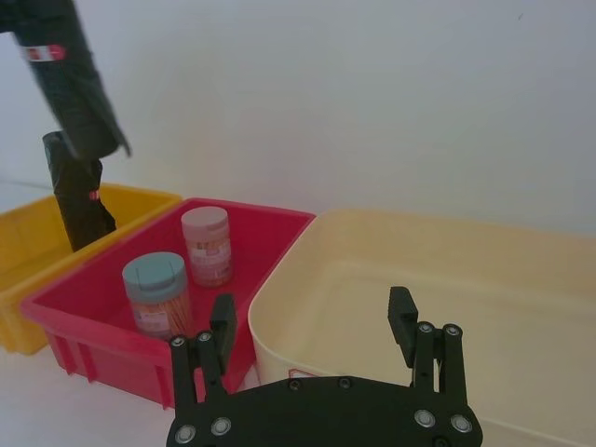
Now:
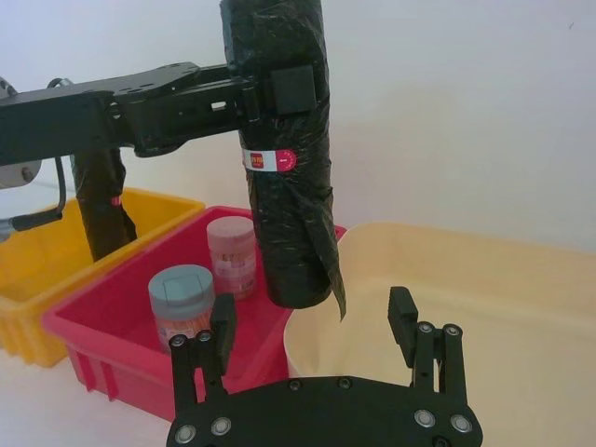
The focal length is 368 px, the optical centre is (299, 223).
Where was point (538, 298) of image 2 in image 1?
[496, 276]
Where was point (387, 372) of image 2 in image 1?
[353, 347]
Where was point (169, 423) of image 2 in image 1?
[146, 399]
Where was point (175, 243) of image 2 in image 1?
[151, 233]
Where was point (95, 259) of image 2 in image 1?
[74, 250]
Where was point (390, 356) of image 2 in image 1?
[356, 333]
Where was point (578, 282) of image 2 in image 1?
[531, 260]
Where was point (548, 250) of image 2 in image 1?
[503, 231]
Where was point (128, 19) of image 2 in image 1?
[101, 14]
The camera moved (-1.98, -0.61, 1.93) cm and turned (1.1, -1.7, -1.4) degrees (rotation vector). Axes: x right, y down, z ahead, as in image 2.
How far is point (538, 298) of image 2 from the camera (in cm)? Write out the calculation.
Match in image 1: (496, 276)
Lens distortion: small
With the camera's turn undone = (496, 276) rotated by (-1.1, 1.7, 1.4) degrees = (509, 289)
Disparity in x = 509 - 538 = -29 px
Pixels from centre = 509 - 299 = 210 px
Depth = (focal length * move right - pixels from centre * move ahead) / disparity = (368 * (-1.98) - 210 * 1.93) / (-29) = (-728.64 - 405.3) / (-29) = -1133.94 / (-29) = 39.1 cm
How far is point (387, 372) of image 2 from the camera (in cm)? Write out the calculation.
Match in image 1: (353, 347)
Lens distortion: small
With the camera's turn undone = (353, 347) rotated by (-1.1, 1.7, 1.4) degrees = (361, 357)
Disparity in x = 361 - 387 = -26 px
Pixels from centre = 361 - 299 = 62 px
Depth = (focal length * move right - pixels from centre * move ahead) / disparity = (368 * (-1.98) - 62 * 1.93) / (-26) = (-728.64 - 119.66) / (-26) = -848.3 / (-26) = 32.6 cm
